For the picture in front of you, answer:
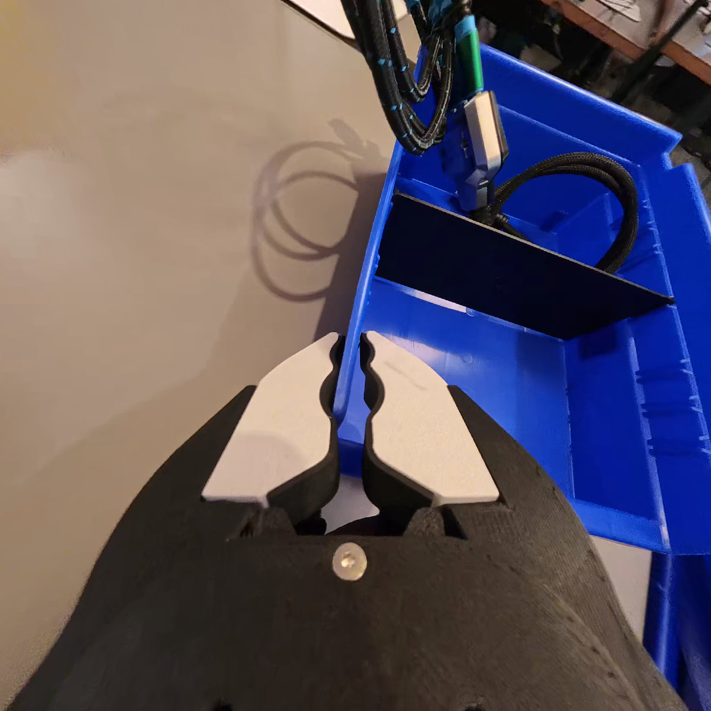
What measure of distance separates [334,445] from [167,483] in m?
0.04

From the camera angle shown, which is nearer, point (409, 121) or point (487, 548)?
point (487, 548)

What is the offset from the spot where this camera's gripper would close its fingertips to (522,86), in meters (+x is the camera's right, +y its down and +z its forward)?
(0.123, -0.188, 0.074)

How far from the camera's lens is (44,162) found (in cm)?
21.6

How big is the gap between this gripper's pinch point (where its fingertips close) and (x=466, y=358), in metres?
0.13

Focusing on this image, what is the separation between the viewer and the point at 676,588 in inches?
8.31

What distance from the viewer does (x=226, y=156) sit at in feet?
0.84

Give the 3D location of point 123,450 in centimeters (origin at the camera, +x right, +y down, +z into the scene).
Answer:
(-13.0, 5.4, 16.7)

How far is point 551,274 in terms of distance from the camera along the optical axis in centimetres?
19.9

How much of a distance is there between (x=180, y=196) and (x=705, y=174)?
3.93 metres

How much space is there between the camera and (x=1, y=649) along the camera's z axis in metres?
0.13

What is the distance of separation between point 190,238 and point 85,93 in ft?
0.54

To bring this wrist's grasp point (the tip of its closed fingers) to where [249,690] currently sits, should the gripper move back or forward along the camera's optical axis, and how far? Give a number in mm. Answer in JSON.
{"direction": "back", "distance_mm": 107}

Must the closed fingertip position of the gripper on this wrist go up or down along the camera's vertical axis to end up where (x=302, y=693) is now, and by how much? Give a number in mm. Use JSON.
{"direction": "down", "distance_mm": 51}

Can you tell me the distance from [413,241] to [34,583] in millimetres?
270

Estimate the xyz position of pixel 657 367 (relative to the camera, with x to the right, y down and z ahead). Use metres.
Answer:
(0.195, 0.008, 0.193)

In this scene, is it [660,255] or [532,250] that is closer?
[532,250]

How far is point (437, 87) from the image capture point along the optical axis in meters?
0.18

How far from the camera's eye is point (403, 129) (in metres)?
0.14

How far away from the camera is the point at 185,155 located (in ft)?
0.81

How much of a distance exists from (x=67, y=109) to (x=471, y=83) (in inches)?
11.95

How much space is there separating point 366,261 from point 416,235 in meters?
0.08

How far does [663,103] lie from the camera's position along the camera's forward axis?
3.635 ft

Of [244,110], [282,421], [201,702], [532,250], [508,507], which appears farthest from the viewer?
[244,110]

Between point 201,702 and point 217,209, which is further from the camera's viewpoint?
point 217,209

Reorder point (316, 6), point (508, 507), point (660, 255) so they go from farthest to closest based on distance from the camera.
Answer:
1. point (316, 6)
2. point (660, 255)
3. point (508, 507)

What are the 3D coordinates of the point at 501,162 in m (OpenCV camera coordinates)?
(0.087, -0.114, 0.177)
